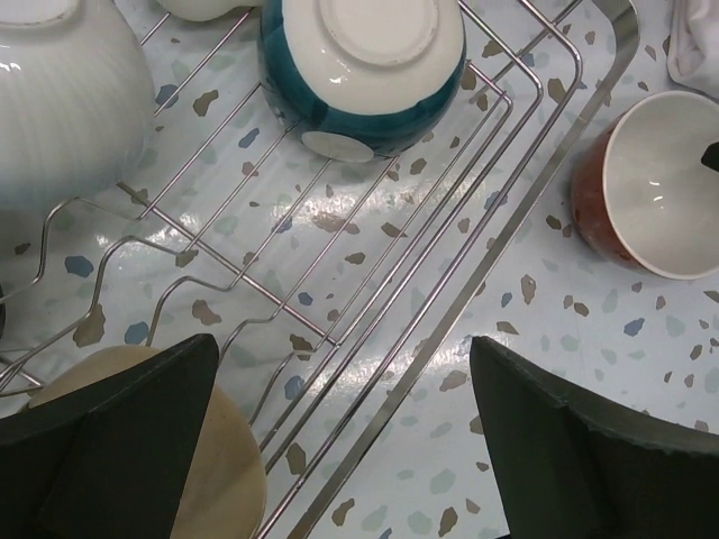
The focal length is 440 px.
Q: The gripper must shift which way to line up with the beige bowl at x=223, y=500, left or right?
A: left
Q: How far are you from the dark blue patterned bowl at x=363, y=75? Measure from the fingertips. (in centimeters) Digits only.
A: 12.8
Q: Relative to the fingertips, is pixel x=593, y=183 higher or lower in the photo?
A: higher
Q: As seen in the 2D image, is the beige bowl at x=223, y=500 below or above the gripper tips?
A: below
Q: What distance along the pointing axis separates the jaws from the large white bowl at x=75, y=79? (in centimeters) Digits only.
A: 8.3
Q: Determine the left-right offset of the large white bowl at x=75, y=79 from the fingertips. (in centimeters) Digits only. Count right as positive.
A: -10.0
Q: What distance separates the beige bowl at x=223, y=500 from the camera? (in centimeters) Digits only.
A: 17.1
